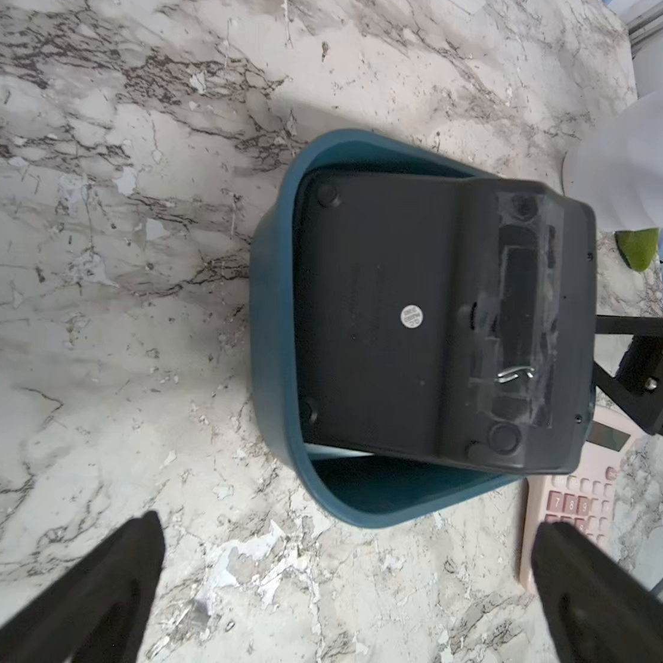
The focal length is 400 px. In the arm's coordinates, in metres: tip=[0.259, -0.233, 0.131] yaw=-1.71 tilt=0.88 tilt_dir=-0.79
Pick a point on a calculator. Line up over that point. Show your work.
Calculator: at (573, 497)
Where the gripper would land: (196, 469)
Offset right in the image ≈ 0.296 m
Offset up in the image ≈ -0.045 m
Image right, in the arm's axes = (cos(yaw), sin(yaw)) = (cos(-1.71), sin(-1.71)) = (-0.139, -0.990)
Image up, in the arm's axes = (-sin(yaw), cos(yaw)) = (0.990, -0.139)
Move = offset right × image right + offset up × image up = 0.296 × (-0.139, -0.990) + (-0.045) × (0.990, -0.139) = (-0.086, -0.287) m
Goal = tip + move = (0.259, -0.233) + (-0.086, -0.287) = (0.173, -0.520) m
Length of the move = √((-0.086)² + (-0.287)²) = 0.300 m
Lined up before moving (within 0.02 m)? 0.300 ≥ 0.02, so no
